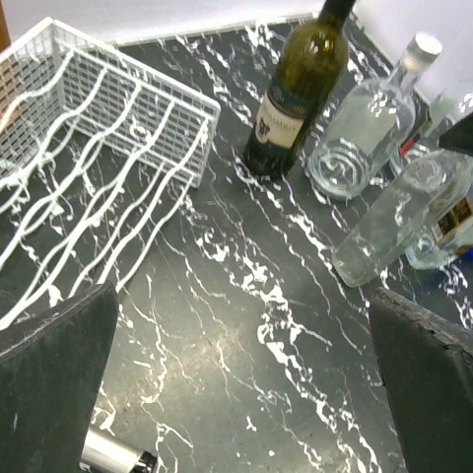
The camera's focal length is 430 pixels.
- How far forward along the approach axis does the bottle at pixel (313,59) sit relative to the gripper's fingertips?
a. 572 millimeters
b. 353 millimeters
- b
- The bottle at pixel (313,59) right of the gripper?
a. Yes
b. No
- a
